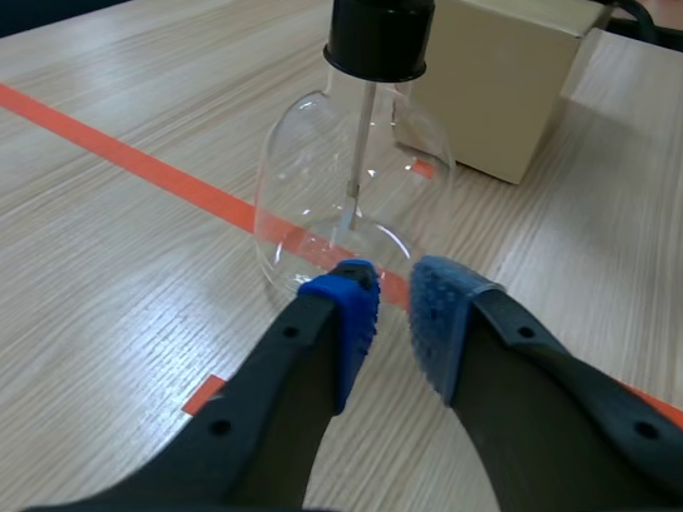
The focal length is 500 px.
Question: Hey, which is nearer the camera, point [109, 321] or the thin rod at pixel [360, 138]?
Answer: The thin rod at pixel [360, 138]

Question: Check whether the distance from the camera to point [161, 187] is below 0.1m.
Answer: Nope

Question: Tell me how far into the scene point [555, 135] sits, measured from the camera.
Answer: 0.395m

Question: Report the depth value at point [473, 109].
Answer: 0.322m

